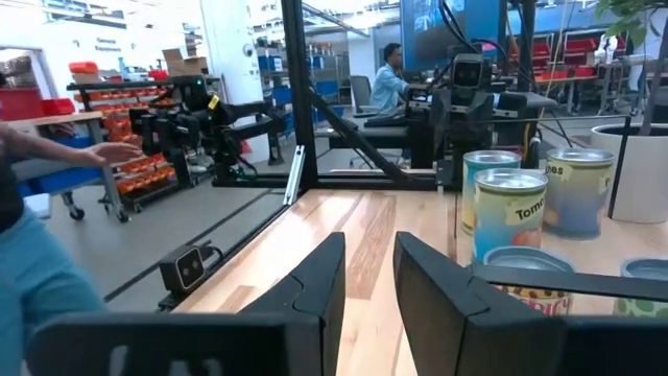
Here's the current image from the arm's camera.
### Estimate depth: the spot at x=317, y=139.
Approx. 0.956 m.

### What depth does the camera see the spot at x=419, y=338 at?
Approx. 0.081 m.

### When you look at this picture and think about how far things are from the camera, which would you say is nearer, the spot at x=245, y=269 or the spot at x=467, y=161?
The spot at x=467, y=161.

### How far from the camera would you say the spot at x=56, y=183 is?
Approx. 2.722 m.

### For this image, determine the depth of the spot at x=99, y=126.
Approx. 2.787 m.

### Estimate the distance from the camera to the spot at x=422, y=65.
Approx. 1.501 m.

